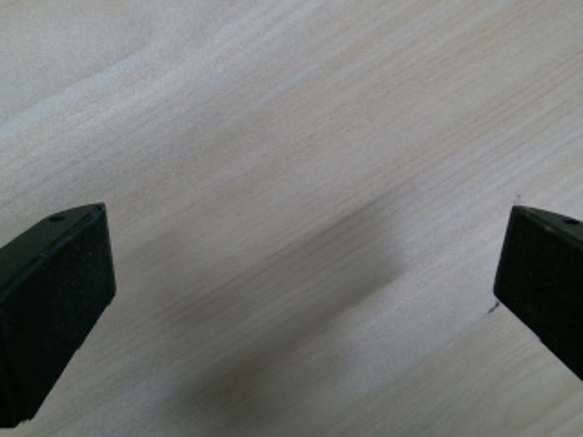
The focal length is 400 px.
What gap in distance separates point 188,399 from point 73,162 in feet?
0.257

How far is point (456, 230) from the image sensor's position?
5.16 inches

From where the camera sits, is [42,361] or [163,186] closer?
[42,361]

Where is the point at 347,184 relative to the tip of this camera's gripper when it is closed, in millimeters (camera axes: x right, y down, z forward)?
(12, -13, 13)

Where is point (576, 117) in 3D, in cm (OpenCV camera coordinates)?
(9.7, -3.5, 13.8)

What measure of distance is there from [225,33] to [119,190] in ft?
0.187

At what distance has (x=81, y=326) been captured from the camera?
0.244 ft

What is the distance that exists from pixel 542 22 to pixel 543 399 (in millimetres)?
128

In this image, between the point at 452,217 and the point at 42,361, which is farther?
the point at 452,217

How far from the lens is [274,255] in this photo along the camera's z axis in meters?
0.122

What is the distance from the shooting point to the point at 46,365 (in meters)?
0.065

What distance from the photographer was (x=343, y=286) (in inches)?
4.93

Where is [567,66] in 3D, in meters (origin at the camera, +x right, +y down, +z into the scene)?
(0.094, -0.052, 0.137)

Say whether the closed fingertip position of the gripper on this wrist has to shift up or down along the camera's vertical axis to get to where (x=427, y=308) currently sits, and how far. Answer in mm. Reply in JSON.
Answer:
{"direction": "down", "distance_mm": 27}

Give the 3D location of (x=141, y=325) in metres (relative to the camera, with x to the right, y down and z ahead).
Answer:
(-0.045, 0.032, 0.116)

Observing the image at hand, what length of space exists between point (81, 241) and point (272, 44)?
8.3 centimetres

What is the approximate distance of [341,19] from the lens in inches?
4.92

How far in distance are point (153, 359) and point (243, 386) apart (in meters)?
0.028

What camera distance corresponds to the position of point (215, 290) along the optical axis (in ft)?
0.391

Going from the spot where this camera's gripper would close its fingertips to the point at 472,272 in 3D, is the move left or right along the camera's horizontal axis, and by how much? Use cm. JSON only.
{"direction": "right", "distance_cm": 5.4}

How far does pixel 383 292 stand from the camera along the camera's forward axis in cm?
12.7

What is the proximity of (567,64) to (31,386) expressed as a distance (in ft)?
0.572

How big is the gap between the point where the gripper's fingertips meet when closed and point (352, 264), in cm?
2.3

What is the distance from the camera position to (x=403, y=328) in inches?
5.05

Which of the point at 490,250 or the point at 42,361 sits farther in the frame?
the point at 490,250
